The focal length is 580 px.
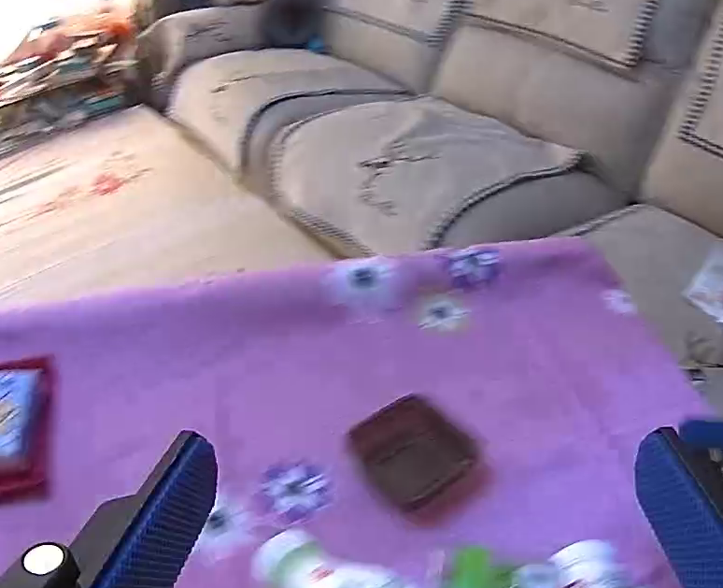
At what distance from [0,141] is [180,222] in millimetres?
1187

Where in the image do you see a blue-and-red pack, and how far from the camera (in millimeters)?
[0,421], 350 millimeters

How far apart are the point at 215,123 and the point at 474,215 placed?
0.970m

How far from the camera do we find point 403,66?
1771 millimetres

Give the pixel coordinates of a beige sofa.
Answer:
[472,121]

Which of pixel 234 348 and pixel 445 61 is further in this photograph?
pixel 445 61

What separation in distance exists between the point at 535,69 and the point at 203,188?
1037mm

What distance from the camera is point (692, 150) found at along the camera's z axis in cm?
114.0

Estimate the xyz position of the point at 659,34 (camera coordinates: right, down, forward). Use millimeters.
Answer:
(715, -641, 1168)

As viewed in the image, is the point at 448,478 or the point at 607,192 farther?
the point at 607,192

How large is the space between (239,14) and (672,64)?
1508 millimetres

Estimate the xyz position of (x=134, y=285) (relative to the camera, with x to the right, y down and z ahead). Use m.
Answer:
(-0.559, -0.020, 1.341)

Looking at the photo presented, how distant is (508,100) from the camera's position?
1.484 m

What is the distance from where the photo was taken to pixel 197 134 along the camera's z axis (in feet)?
6.055

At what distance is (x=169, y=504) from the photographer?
9.5 cm

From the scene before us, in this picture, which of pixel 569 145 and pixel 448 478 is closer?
pixel 448 478

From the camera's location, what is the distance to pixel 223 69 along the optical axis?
1749 millimetres

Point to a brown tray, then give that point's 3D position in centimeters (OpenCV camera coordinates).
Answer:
[416, 453], at (3.4, 10.2, 35.8)

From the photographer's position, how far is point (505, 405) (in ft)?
1.381

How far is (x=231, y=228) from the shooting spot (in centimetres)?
153.1
